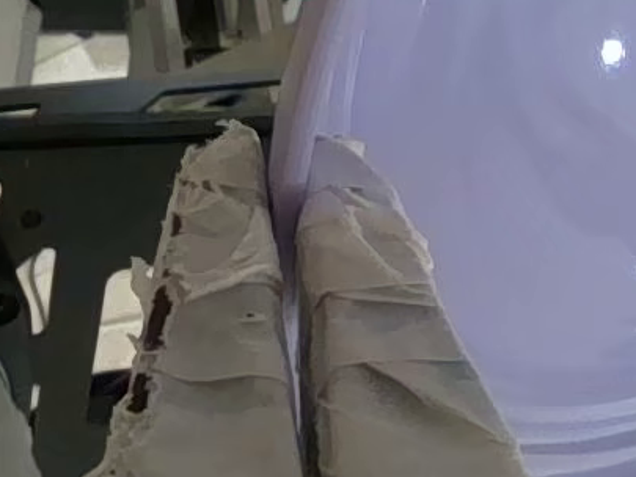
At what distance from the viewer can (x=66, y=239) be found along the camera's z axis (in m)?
0.26

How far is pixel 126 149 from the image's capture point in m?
0.26

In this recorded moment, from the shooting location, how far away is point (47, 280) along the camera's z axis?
0.27m

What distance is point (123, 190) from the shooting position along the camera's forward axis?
10.38 inches

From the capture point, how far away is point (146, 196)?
268 mm

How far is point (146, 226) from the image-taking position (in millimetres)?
279

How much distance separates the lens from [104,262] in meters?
0.27
